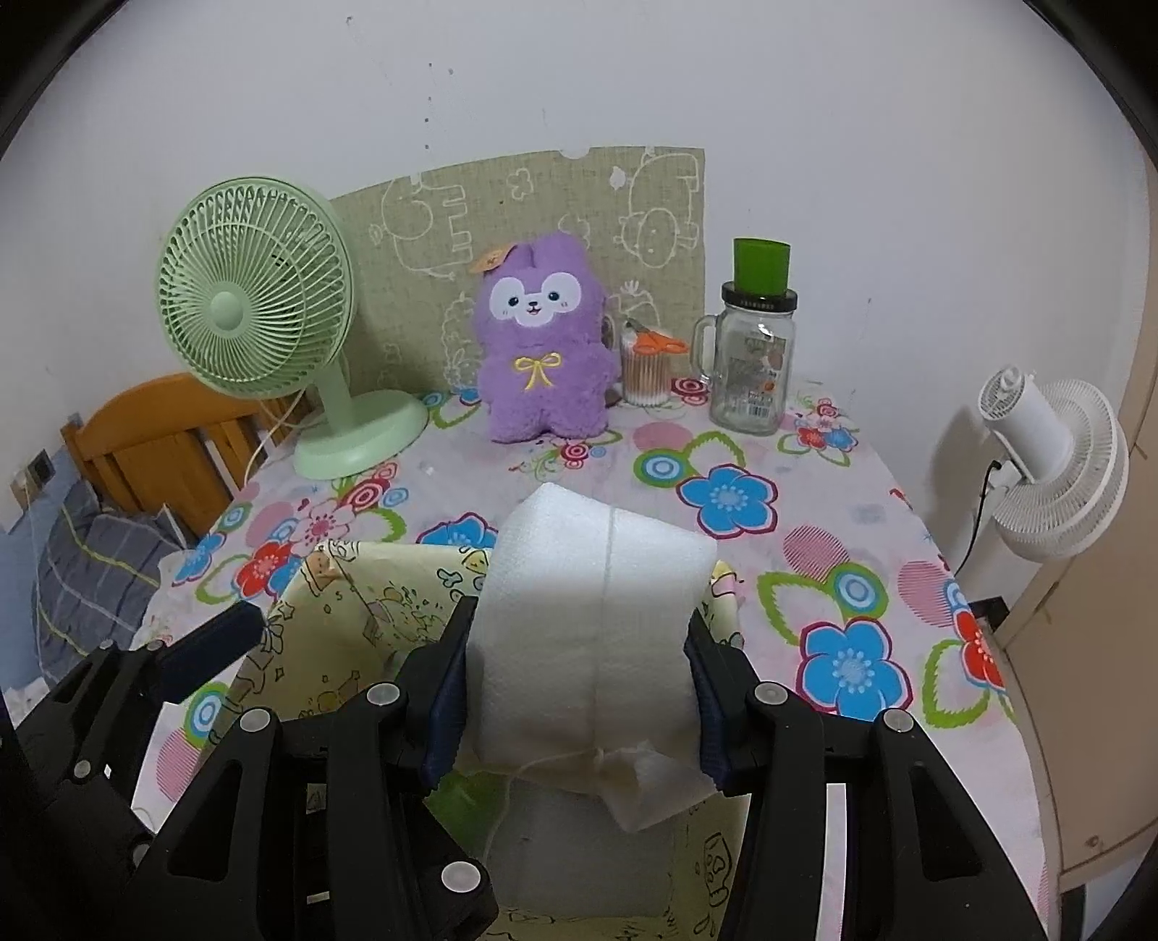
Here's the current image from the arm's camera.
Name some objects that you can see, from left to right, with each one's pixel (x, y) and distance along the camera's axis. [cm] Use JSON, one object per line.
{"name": "green electric fan", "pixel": [257, 291], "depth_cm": 25.5}
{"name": "purple plush toy", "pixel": [546, 365], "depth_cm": 39.4}
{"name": "cotton swab container", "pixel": [645, 354], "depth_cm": 39.7}
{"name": "glass mason jar", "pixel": [743, 353], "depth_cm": 36.6}

